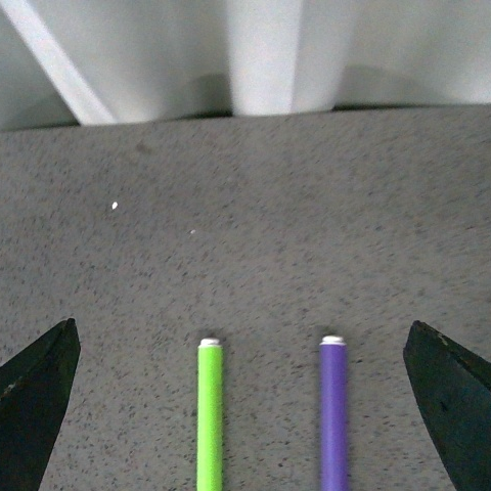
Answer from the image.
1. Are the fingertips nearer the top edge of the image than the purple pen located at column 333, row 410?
Yes.
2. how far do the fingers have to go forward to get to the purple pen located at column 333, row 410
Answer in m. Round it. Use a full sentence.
The remaining forward travel before the fingers are even with the purple pen located at column 333, row 410 is 0.09 meters.
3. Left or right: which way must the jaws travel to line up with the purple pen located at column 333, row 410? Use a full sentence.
Measured against the claw, the purple pen located at column 333, row 410 lies right.
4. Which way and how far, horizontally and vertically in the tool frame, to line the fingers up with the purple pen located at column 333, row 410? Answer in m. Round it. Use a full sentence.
Aligning the claw with the purple pen located at column 333, row 410 in the tool frame takes 0.07 meters right and 0.14 meters down.
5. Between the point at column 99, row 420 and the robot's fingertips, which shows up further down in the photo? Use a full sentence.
The point at column 99, row 420 is further down in the photo.
